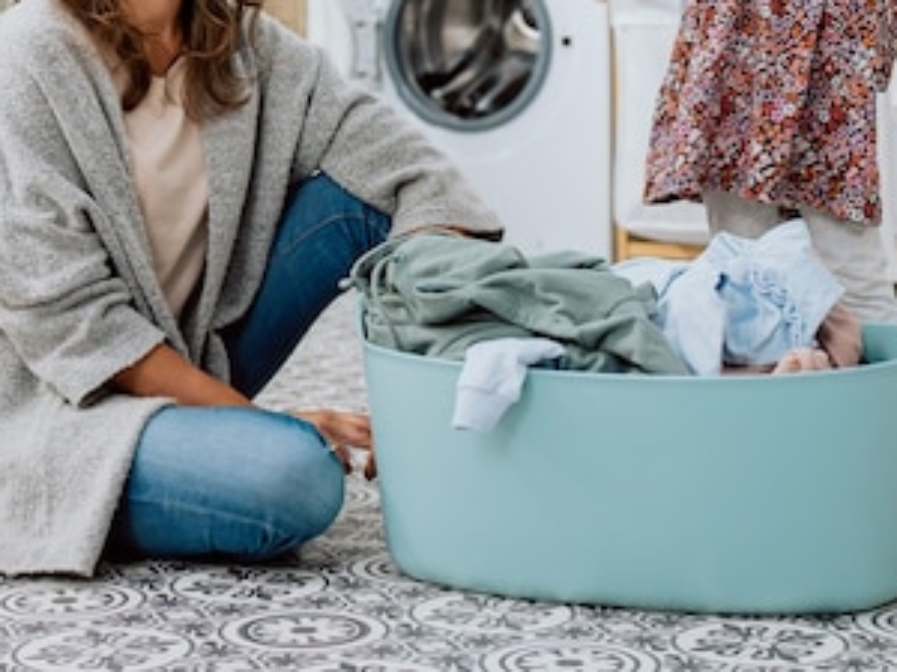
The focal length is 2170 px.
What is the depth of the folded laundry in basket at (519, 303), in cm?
189.2
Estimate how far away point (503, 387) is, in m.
1.825
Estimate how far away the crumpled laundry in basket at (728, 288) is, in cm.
193.8
